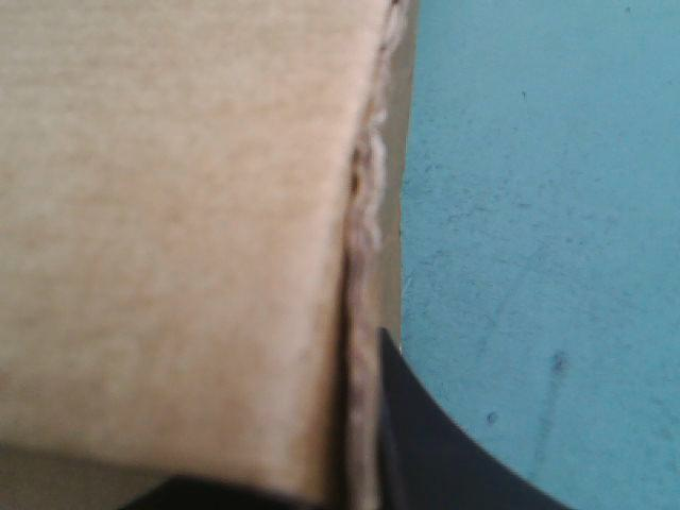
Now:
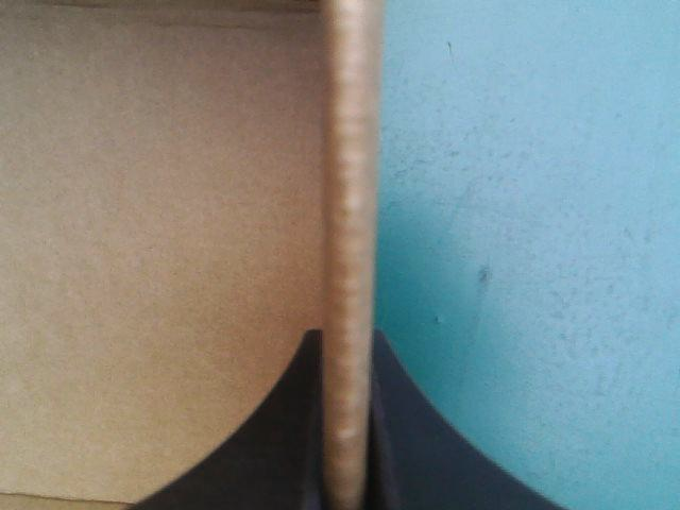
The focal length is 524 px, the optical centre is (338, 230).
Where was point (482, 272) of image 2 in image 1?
[557, 358]
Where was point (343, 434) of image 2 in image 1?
moved
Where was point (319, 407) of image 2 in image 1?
on the gripper
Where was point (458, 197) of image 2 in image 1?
[527, 257]
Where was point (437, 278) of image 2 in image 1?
[493, 358]
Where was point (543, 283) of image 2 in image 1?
[642, 385]
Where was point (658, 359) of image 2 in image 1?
out of view
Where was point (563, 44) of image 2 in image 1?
[655, 111]
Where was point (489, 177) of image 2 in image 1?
[567, 240]
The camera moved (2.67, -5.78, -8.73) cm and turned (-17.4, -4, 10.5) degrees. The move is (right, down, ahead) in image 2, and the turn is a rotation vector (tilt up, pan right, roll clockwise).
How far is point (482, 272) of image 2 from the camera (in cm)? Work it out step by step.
Match in image 1: (557, 358)
Lens distortion: small
Without the rotation = (557, 358) rotated by (17.4, 4, -10.5) degrees = (603, 153)
Disparity in x = 603 - 482 = 121 px
Pixels from centre = 603 - 338 = 265 px
Depth = (focal length × move right - pixels from centre × move ahead) / disparity = (524 × 2.67 - 265 × (-8.73)) / 121 = (1399.08 - (-2313.45)) / 121 = 3712.53 / 121 = 30.7 cm
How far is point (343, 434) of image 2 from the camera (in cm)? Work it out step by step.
Match in image 1: it moved, so can't triangulate
Depth by eye ≈ 8.3 cm
